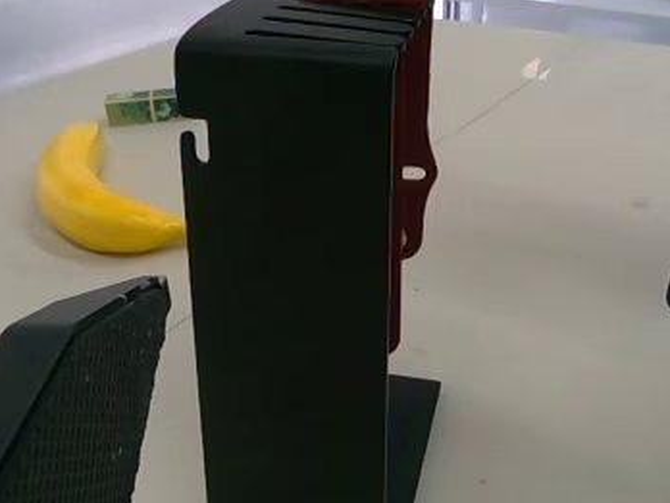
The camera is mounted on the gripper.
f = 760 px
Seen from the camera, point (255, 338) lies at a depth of 0.175 meters.
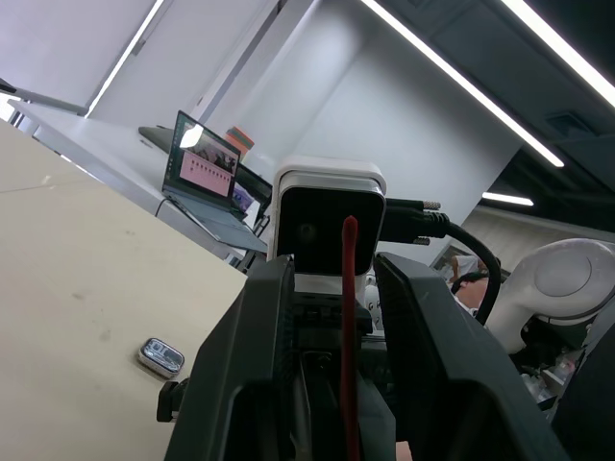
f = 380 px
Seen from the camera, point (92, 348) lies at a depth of 0.302 meters.
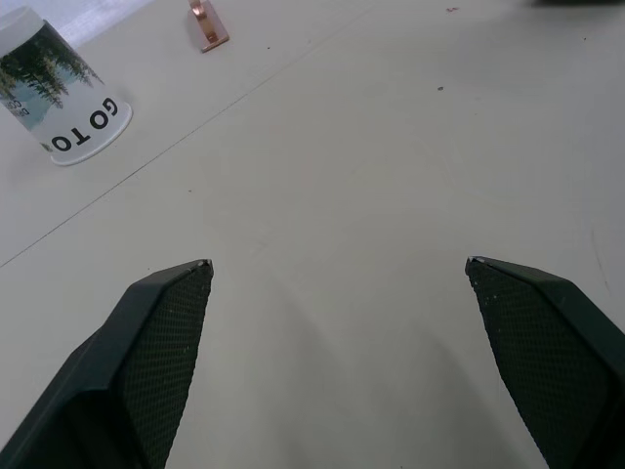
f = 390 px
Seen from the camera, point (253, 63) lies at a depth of 0.298 meters.
